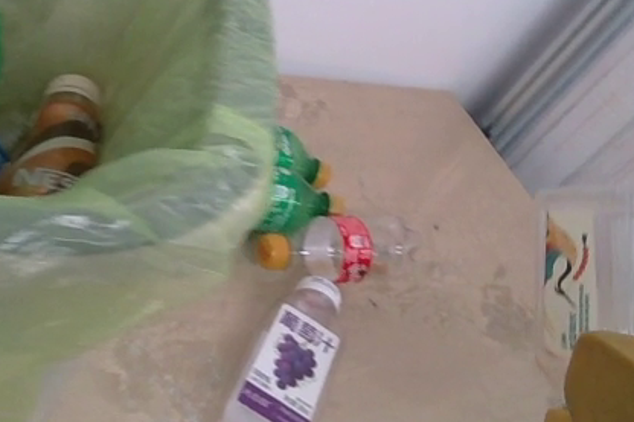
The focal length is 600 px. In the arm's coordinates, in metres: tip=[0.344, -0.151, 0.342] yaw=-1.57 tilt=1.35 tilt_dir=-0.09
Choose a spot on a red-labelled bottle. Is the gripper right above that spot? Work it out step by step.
Red-labelled bottle: at (351, 247)
Spot straight below the gripper: below the image
Offset right in the image ≈ 0.194 m
Offset up in the image ≈ 0.294 m
Image right, in the arm's axes = (cos(yaw), sin(yaw)) = (cos(-1.57), sin(-1.57)) = (0.001, -1.000)
Image up, in the arm's axes = (-sin(yaw), cos(yaw)) = (1.000, 0.001)
Move = offset right × image right + offset up × image up = 0.194 × (0.001, -1.000) + 0.294 × (1.000, 0.001) = (0.294, -0.194) m
New position = tip + move = (0.344, -0.151) + (0.294, -0.194) = (0.638, -0.345) m
Length of the move = √(0.294² + (-0.194)²) = 0.352 m
Lined up (within 0.02 m)? 0.352 ≥ 0.02, so no
